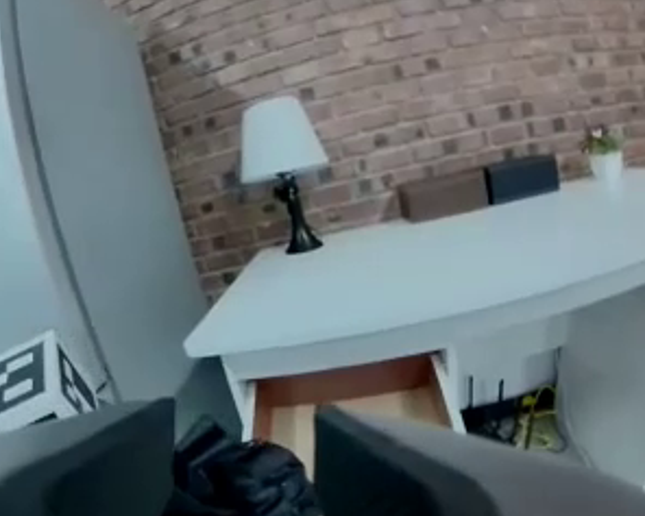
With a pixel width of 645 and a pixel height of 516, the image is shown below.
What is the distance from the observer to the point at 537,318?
1.393 ft

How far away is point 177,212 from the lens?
839mm

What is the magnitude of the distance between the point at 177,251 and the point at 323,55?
677 millimetres

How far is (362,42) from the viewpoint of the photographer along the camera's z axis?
0.83 m

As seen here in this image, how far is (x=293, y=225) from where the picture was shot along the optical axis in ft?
2.64

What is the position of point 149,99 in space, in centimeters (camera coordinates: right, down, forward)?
(-46.9, -44.9, 76.9)

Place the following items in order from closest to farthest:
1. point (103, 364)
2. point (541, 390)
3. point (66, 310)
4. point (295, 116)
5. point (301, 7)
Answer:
1. point (66, 310)
2. point (103, 364)
3. point (295, 116)
4. point (301, 7)
5. point (541, 390)

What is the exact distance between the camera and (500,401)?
3.244 ft

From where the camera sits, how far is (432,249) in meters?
0.62

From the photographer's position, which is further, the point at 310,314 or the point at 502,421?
the point at 502,421

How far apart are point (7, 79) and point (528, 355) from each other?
1.36 m

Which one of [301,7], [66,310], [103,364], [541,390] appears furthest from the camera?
[541,390]

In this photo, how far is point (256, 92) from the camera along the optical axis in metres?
0.85

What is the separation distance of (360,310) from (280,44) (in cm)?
79.0

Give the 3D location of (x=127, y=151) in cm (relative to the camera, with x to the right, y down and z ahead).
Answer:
(-42.4, -23.8, 61.7)

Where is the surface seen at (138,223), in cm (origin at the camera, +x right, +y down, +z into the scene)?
(-38.7, -7.2, 62.0)

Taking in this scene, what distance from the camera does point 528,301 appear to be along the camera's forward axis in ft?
1.31

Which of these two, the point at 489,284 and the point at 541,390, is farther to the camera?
the point at 541,390

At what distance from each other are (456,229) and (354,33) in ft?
1.98

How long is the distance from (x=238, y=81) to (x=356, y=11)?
39.4cm

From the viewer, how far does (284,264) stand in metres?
0.72

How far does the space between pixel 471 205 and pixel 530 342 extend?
472 millimetres
